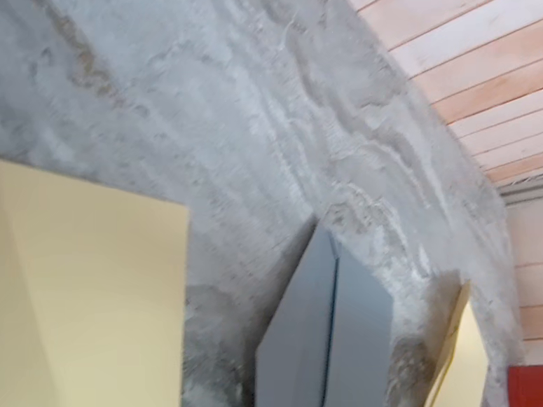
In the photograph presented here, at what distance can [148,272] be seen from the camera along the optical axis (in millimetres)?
237

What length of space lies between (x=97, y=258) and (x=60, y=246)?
0.016 meters

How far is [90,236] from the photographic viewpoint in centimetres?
21.9

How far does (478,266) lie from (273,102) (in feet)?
1.436

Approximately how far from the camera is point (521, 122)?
66.9cm

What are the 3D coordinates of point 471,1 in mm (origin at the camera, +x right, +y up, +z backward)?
(219, 207, -474)

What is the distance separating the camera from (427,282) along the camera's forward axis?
0.483m

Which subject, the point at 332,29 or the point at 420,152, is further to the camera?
the point at 420,152

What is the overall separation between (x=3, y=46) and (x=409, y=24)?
0.422m

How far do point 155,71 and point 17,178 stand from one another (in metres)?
0.090

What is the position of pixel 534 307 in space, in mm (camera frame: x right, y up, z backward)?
(480, -178, -801)

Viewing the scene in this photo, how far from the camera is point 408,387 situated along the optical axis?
1.335ft

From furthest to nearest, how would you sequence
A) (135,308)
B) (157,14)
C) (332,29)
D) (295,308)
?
(332,29)
(295,308)
(157,14)
(135,308)

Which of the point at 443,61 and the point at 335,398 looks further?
the point at 443,61

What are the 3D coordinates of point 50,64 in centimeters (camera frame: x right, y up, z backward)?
(-9.2, 5.7, -22.0)

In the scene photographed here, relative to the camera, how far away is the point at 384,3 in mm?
486

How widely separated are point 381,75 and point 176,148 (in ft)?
0.978

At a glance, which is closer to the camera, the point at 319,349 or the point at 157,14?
the point at 157,14

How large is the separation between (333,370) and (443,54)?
39.7cm

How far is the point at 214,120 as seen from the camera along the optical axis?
11.32 inches

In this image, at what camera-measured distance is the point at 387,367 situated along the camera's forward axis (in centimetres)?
38.4

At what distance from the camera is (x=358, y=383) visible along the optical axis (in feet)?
1.145

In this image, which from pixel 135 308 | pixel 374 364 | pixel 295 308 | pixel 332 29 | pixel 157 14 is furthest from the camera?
pixel 332 29
